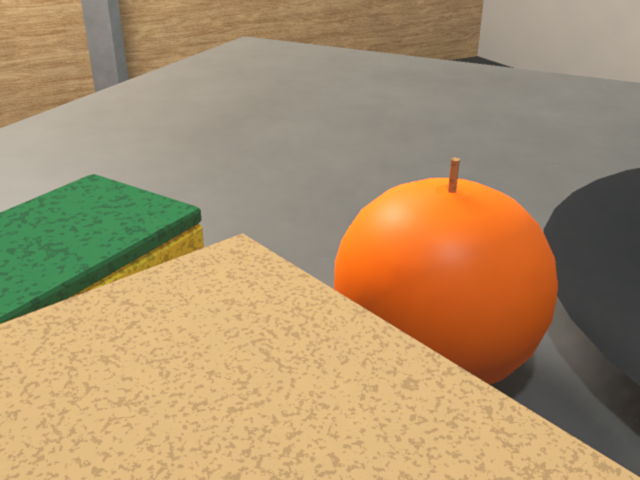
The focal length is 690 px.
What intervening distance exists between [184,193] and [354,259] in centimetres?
17.3

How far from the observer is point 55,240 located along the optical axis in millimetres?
230

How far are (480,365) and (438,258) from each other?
0.03 meters

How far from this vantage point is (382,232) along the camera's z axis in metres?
0.20

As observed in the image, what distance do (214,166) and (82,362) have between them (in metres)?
0.23

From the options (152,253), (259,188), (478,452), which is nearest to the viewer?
(478,452)

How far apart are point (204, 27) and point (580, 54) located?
4.999ft

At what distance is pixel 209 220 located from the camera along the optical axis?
0.33m

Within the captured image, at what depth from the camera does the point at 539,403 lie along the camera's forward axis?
21.7cm

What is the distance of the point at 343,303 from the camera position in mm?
185

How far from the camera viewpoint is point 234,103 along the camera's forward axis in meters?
0.48

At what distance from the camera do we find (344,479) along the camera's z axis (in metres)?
0.13

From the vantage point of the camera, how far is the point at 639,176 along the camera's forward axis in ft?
1.08

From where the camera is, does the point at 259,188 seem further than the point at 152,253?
Yes

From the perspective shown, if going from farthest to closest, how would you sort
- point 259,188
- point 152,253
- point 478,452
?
point 259,188 → point 152,253 → point 478,452

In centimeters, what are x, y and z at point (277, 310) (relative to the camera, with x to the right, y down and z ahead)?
(-1.1, 1.9, 18.2)

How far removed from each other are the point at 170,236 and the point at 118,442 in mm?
110

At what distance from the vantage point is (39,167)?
38.1 cm

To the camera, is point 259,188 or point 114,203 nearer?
point 114,203

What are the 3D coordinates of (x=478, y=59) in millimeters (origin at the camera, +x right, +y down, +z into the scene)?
(758, -863, 3300)

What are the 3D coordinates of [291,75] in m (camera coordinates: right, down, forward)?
(-0.023, -0.131, 0.547)

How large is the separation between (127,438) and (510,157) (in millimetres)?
309

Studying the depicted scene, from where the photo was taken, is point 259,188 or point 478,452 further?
point 259,188
